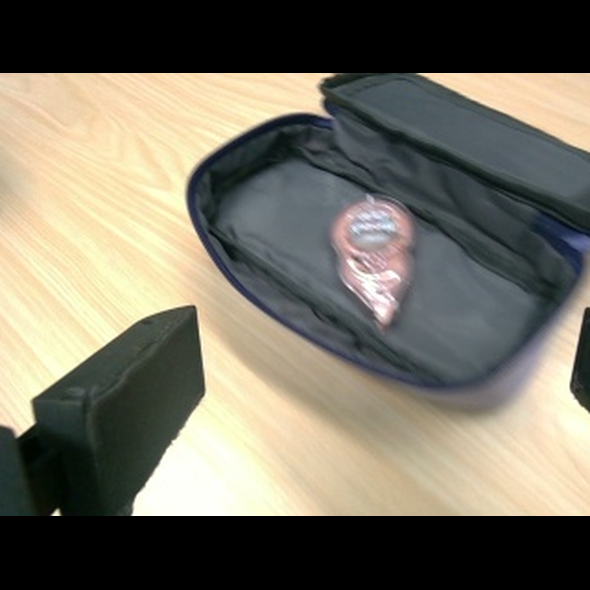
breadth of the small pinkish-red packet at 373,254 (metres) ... 0.041
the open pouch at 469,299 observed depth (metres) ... 0.228
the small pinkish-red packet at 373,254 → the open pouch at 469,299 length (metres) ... 0.060
